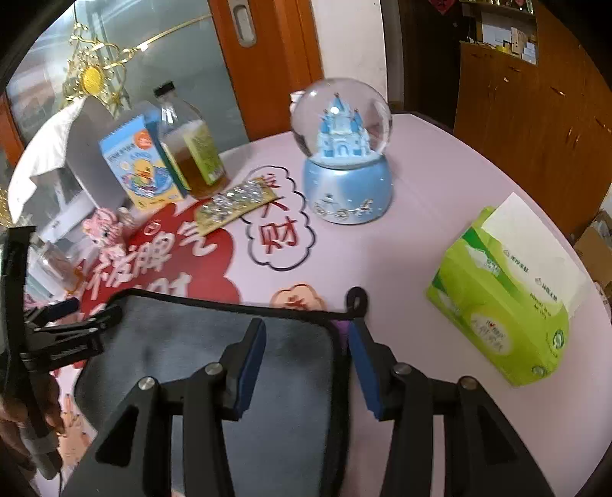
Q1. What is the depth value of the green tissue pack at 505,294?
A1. around 4.5 in

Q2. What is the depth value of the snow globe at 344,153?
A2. around 8.1 in

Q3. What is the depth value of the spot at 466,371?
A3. around 5.7 in

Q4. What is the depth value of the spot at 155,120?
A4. around 10.1 in

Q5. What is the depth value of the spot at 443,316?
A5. around 7.0 in

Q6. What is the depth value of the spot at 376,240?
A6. around 9.4 in

